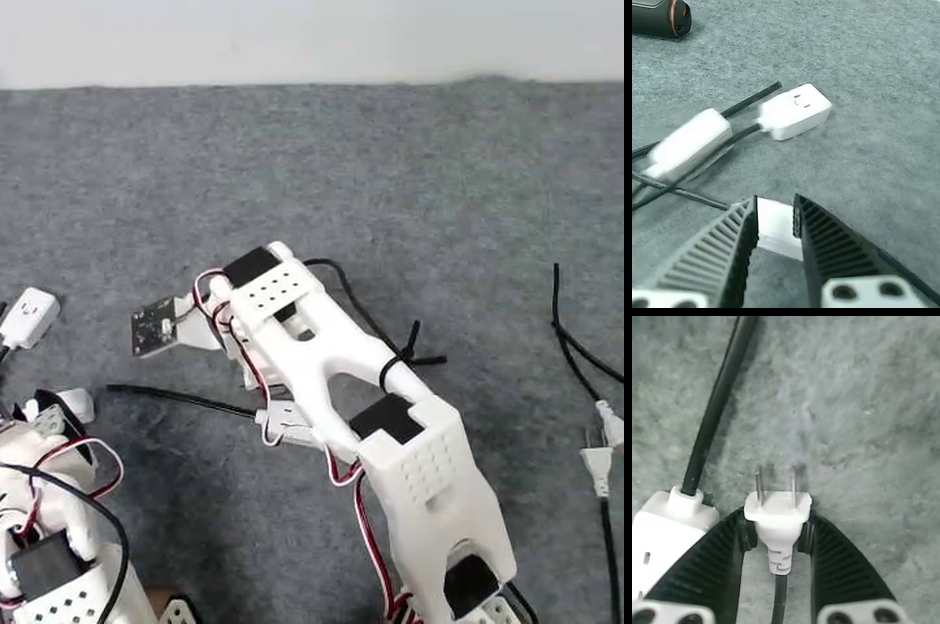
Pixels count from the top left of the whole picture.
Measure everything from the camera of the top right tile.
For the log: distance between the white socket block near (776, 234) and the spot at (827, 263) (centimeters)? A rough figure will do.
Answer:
roughly 7 cm
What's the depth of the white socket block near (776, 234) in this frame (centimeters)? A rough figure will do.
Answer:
Roughly 15 cm from the viewpoint.
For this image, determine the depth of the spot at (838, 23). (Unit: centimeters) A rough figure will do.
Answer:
Somewhere near 31 cm.
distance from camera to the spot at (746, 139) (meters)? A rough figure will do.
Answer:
0.21 m or so.
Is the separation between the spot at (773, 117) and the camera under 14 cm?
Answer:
No
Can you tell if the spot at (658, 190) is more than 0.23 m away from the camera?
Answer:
No
